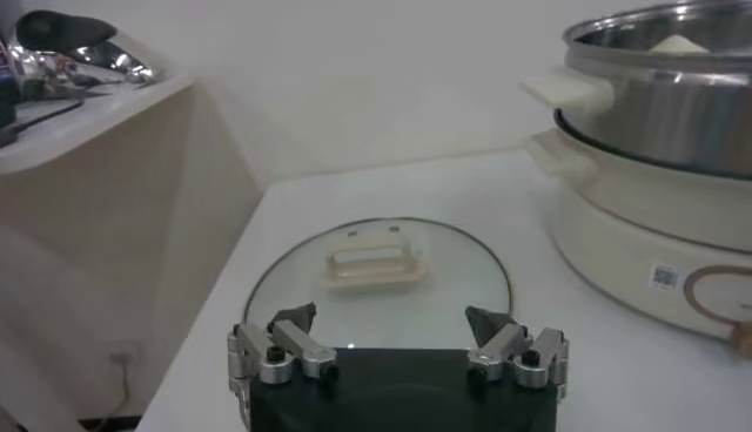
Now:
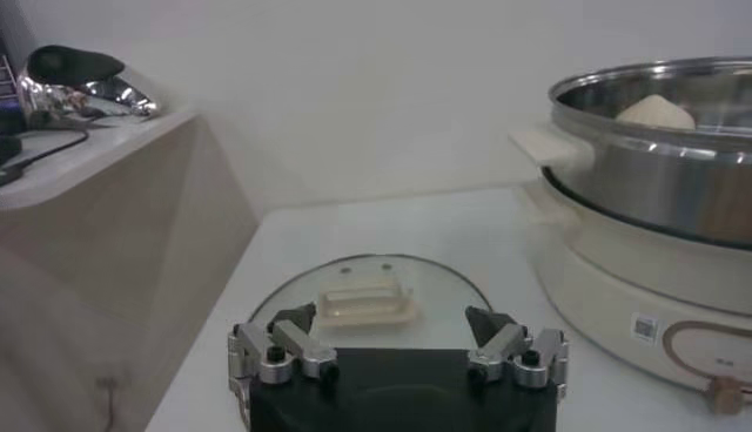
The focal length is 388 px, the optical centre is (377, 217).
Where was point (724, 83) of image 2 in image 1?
[748, 23]
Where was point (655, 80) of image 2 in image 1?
[676, 21]
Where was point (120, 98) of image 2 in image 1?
[115, 64]
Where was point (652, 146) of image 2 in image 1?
[678, 76]
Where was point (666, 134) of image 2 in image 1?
[695, 61]
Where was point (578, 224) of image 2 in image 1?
[594, 171]
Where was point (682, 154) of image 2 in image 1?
[711, 82]
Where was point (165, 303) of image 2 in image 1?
[172, 278]
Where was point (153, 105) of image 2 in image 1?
[148, 71]
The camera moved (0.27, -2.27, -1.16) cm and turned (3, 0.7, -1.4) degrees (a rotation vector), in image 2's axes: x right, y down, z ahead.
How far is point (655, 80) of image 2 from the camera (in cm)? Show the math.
Same point in image 1: (676, 21)
Lens distortion: small
Corrected for the turn = (676, 21) rotated by (-3, -0.7, 1.4) degrees = (666, 54)
Disparity in y = 54 − 80 = -26 px
Pixels from centre = 54 − 217 = -163 px
Depth = (focal length × move down − pixels from centre × move ahead) / disparity = (388 × (-2.27) − (-163) × (-1.16)) / (-26) = (-880.76 − 189.08) / (-26) = -1069.84 / (-26) = 41.1 cm
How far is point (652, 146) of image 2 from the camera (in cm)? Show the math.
Same point in image 1: (678, 76)
Lens distortion: small
Corrected for the turn = (678, 76) rotated by (-3, -0.7, 1.4) degrees = (669, 107)
Disparity in y = 107 − 146 = -39 px
Pixels from centre = 107 − 217 = -110 px
Depth = (focal length × move down − pixels from centre × move ahead) / disparity = (388 × (-2.27) − (-110) × (-1.16)) / (-39) = (-880.76 − 127.6) / (-39) = -1008.36 / (-39) = 25.9 cm
